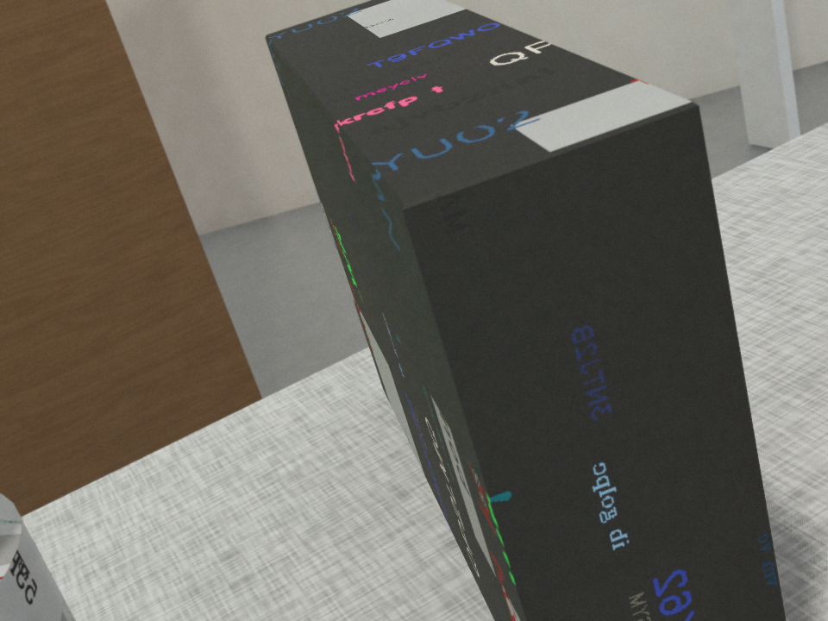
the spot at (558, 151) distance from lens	19 cm
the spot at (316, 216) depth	319 cm
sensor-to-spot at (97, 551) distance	40 cm
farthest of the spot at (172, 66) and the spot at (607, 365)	The spot at (172, 66)
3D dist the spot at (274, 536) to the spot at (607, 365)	20 cm
